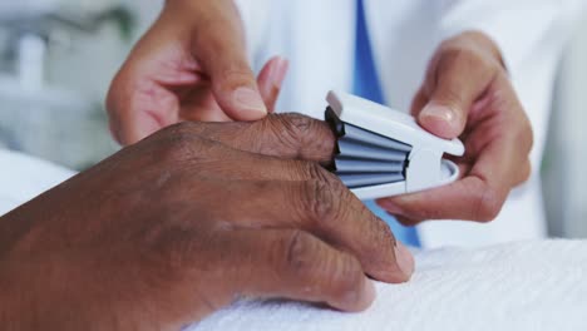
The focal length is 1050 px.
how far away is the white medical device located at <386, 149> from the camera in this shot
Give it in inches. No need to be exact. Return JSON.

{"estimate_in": 17}

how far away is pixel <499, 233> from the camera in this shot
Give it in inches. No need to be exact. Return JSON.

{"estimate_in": 25}

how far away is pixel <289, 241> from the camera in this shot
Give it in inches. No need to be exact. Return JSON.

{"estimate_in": 14}

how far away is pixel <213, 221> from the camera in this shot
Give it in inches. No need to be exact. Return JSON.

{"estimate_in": 14}

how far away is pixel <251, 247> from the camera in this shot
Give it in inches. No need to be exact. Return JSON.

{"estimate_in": 14}

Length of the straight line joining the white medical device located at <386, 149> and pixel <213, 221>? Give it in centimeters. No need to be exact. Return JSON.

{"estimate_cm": 11}

